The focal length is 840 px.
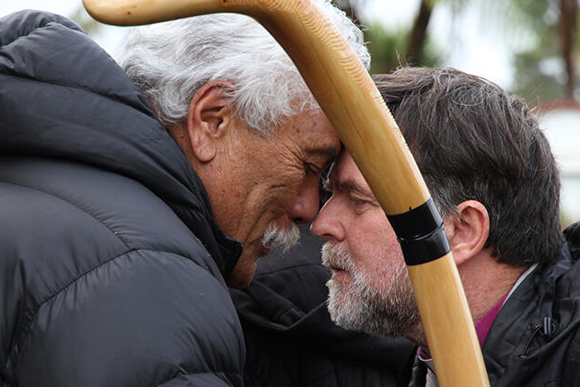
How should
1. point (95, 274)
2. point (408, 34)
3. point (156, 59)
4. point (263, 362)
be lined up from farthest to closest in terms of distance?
point (408, 34), point (263, 362), point (156, 59), point (95, 274)

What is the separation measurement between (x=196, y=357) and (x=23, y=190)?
555mm

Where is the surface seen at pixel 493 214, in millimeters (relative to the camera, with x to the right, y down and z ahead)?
(681, 69, 2817)

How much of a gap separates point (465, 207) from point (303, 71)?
1.06 metres

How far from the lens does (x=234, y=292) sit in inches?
124

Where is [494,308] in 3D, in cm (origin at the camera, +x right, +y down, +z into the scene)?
(66, 37, 270)

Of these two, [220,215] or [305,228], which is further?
[305,228]

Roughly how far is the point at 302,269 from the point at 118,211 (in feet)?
5.05

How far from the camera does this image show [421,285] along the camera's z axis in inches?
81.1

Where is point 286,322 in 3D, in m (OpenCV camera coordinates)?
(-0.01, 0.47, 3.07)

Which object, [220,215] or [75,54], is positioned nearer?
[75,54]

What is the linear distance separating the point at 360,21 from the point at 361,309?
7607mm

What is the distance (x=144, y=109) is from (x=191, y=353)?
2.24 ft

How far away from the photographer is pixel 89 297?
1685mm

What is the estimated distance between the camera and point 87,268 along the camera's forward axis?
1.74 m

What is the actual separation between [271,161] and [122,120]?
0.77 metres

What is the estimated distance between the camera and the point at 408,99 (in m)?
2.94

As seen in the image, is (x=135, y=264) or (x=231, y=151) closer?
(x=135, y=264)

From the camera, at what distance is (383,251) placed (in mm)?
2867

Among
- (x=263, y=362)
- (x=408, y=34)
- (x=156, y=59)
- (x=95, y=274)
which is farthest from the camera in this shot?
(x=408, y=34)

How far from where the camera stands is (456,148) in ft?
9.25

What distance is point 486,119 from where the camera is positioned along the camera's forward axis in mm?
2820

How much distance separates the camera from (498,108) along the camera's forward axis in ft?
9.28
